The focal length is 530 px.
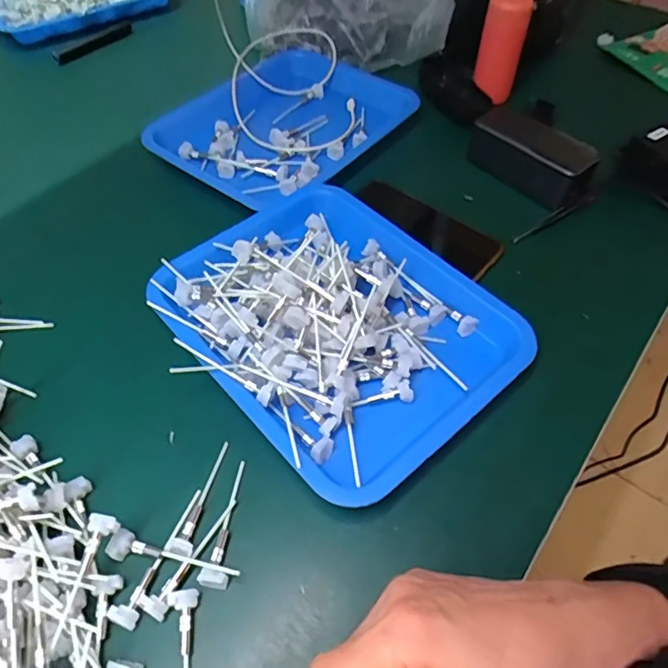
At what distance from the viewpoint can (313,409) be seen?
0.402m

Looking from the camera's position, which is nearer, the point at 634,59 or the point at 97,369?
the point at 97,369

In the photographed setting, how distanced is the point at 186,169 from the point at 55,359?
246mm

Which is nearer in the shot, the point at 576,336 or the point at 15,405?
the point at 15,405

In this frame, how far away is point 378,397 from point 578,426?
159 mm

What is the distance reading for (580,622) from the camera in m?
0.231

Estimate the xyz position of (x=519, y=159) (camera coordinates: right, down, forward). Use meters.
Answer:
(0.198, -0.186, 0.561)

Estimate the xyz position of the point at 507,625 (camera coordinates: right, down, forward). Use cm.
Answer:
(7.5, 12.6, 22.8)

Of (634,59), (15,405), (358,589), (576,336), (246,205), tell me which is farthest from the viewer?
(634,59)

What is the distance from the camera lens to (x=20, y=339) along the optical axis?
1.522ft

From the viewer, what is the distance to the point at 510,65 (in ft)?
2.188

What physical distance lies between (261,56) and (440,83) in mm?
253

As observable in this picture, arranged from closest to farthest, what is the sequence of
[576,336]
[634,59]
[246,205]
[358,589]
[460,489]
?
[358,589] < [460,489] < [576,336] < [246,205] < [634,59]

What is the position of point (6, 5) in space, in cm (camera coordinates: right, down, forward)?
(-51.5, -51.7, 82.8)

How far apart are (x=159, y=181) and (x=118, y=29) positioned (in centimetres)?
41.1

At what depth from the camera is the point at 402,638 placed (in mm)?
223

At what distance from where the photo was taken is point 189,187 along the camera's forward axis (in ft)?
1.840

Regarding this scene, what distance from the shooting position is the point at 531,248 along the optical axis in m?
0.528

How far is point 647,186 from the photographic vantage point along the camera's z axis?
56.2 cm

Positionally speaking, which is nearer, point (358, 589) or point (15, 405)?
point (358, 589)

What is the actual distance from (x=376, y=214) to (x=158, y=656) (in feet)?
1.302

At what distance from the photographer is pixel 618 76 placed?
2.480ft

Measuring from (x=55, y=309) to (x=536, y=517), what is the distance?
0.442 meters
